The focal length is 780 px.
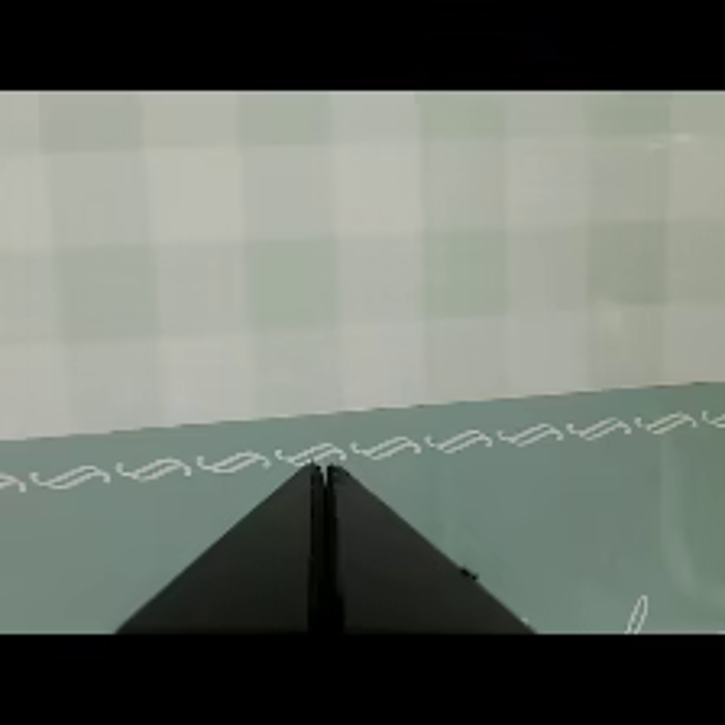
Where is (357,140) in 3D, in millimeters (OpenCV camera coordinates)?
(9, -102, 339)

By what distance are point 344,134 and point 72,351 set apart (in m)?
0.150

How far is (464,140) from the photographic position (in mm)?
346

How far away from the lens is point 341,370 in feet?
1.155

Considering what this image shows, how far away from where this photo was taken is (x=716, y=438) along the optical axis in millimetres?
385

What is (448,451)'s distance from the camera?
0.366m

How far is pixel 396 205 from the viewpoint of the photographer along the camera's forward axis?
0.346m

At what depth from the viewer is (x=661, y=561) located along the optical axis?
39.0 cm

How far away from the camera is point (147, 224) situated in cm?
33.0

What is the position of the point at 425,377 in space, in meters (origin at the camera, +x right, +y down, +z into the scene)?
(0.040, 0.001, 0.359)

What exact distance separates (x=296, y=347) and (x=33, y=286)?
0.374ft

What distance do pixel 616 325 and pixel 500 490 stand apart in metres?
0.096

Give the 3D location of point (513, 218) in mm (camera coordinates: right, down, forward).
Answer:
(80, -71, 354)

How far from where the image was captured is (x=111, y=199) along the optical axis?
12.85 inches

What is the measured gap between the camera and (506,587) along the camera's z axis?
0.380 meters

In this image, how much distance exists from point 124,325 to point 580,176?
21.6 cm

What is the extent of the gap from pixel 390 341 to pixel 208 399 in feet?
0.280

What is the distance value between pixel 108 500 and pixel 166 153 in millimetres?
153
